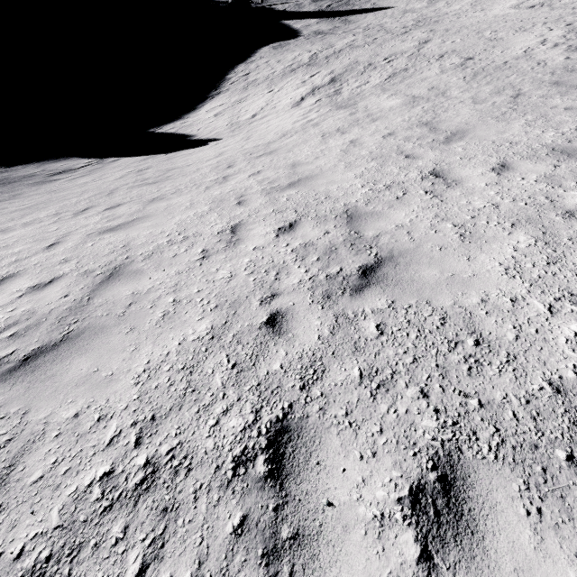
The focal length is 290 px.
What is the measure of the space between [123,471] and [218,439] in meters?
0.73

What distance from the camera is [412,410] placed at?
2213 millimetres

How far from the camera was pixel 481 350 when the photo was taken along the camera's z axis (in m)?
2.55

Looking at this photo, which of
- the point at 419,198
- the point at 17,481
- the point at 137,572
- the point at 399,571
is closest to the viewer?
the point at 399,571

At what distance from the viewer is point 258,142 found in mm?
12383

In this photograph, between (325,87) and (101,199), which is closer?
(101,199)

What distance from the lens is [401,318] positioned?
2982mm

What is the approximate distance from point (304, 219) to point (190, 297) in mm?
2538

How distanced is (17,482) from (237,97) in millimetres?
27188

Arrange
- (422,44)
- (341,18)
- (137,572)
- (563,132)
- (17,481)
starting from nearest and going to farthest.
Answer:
(137,572), (17,481), (563,132), (422,44), (341,18)

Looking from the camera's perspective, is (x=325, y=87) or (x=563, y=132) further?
(x=325, y=87)

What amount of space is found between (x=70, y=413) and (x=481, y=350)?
376 centimetres

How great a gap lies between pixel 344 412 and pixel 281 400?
0.53 m

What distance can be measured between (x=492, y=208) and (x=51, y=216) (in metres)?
10.6

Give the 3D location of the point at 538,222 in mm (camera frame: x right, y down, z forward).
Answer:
(3335, -883, 3846)

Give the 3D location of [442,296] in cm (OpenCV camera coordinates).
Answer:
(168, 8, 316)

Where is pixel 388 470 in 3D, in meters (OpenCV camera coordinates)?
(0.66, 1.21, 1.92)

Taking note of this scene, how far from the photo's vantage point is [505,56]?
12711 mm

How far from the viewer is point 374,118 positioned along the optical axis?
418 inches

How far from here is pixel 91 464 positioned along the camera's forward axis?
2250 mm

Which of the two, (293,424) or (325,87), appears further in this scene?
(325,87)

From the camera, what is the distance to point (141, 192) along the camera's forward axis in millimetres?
9227

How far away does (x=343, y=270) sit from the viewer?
3818 millimetres
